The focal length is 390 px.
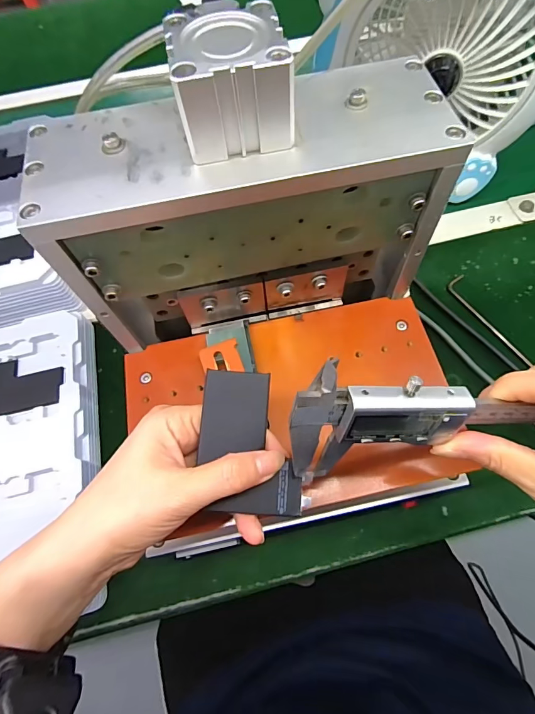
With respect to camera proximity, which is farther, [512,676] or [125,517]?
[512,676]

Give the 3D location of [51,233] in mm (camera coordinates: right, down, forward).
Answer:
(-106, -61, 192)

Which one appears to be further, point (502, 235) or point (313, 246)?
point (502, 235)

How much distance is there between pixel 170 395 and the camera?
28.9 cm

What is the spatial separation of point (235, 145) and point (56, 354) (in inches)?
11.97

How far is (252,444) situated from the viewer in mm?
218

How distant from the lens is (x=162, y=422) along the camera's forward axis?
217 millimetres

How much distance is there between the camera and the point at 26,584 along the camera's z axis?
19.0cm

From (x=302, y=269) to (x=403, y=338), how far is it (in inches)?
3.73

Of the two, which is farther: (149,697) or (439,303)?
(149,697)

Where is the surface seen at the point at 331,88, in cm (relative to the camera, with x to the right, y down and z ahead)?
(3.5, -14.8, 21.0)

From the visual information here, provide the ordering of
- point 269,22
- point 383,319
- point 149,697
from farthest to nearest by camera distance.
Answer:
point 149,697, point 383,319, point 269,22

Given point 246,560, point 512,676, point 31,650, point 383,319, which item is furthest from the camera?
point 512,676

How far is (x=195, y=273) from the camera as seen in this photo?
245 millimetres

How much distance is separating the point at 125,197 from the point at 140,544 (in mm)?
169

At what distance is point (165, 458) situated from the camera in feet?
0.691

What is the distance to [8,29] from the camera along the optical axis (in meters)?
0.719

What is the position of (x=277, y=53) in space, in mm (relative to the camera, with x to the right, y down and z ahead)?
(4, -127, 160)

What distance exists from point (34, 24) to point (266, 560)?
0.983 metres

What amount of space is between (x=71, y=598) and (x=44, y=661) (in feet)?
0.117

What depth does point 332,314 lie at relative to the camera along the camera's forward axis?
1.000ft

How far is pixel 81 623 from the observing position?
32.6cm

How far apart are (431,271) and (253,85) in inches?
13.62
